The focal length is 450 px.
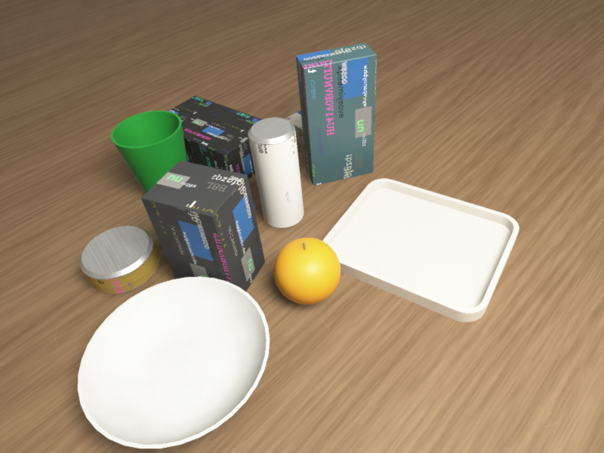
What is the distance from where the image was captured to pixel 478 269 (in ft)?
1.649

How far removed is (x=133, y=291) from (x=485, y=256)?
40.6 centimetres

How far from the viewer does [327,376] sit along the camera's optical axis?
428 mm

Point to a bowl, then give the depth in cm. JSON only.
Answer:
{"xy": [173, 362], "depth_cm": 44.8}

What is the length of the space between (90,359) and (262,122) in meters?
0.300

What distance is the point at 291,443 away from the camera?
386 millimetres

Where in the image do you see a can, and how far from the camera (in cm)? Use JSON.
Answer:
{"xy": [120, 260], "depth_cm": 51.3}

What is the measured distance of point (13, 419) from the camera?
0.423 meters

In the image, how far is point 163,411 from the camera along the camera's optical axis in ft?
1.350

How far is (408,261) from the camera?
51.9 centimetres

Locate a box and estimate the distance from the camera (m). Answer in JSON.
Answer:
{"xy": [206, 223], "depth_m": 0.420}

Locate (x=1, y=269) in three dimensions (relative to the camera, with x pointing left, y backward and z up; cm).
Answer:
(37.7, -56.8, -5.4)

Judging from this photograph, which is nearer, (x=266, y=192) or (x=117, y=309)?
(x=117, y=309)

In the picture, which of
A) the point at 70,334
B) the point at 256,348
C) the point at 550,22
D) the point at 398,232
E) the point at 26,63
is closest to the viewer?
the point at 256,348

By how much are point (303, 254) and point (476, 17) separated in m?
0.864

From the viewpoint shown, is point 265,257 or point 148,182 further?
point 148,182

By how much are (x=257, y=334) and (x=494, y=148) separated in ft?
1.498

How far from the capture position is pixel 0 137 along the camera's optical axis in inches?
32.01

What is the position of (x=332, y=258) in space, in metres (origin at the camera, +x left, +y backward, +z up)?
(-0.031, -0.462, -0.033)

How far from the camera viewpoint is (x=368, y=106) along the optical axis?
57.3 cm
